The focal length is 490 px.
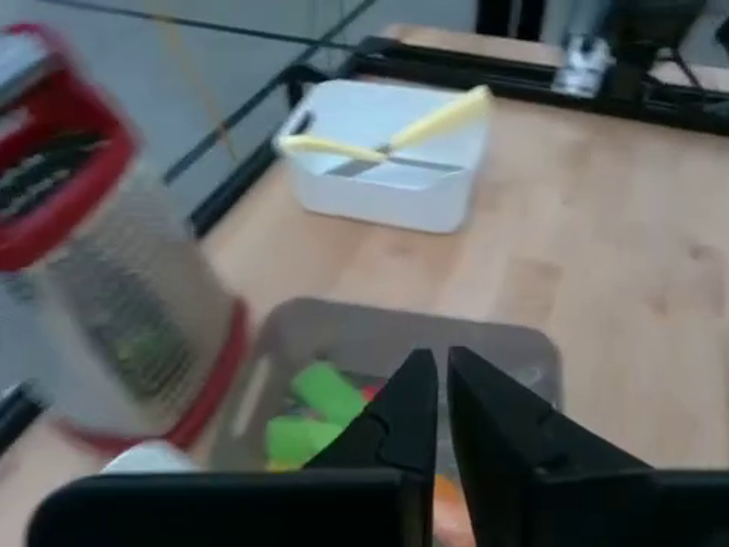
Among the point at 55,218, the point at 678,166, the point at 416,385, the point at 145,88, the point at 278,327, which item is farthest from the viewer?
the point at 145,88

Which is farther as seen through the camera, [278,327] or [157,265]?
[278,327]

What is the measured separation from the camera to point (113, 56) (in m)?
2.779

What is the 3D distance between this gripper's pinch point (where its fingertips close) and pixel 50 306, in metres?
0.233

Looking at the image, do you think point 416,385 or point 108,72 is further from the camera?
point 108,72

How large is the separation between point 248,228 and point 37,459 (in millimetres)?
266

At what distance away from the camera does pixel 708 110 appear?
0.571 m

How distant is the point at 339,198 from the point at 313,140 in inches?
2.40

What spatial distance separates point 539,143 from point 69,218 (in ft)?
1.654

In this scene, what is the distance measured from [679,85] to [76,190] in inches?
27.01

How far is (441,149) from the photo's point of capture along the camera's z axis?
0.527 meters

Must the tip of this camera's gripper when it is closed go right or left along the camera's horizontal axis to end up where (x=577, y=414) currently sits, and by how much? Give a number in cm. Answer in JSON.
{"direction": "right", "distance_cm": 14.1}

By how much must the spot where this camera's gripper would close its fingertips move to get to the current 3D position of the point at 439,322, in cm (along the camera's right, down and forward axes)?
(3.5, 1.3, 22.0)

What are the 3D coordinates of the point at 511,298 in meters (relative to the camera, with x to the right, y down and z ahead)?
(0.130, 0.022, 0.428)

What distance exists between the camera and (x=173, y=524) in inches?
1.45

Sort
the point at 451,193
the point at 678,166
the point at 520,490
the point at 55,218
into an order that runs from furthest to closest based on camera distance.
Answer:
the point at 678,166
the point at 451,193
the point at 55,218
the point at 520,490

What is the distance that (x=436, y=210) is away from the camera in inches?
18.38

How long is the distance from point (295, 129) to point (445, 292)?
224 mm

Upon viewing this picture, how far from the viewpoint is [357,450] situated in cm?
6.3

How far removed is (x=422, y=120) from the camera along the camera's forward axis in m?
0.520

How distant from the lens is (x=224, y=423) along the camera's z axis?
34.9 centimetres

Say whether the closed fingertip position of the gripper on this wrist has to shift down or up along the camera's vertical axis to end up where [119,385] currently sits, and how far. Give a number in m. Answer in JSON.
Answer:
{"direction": "down", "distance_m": 0.048}

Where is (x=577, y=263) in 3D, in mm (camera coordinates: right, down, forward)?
(200, -9, 449)

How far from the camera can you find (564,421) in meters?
0.069

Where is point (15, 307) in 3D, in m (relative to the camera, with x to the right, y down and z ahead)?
(-0.175, 0.017, 0.255)

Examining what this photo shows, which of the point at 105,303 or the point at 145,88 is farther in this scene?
the point at 145,88

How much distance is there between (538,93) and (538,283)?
322 mm
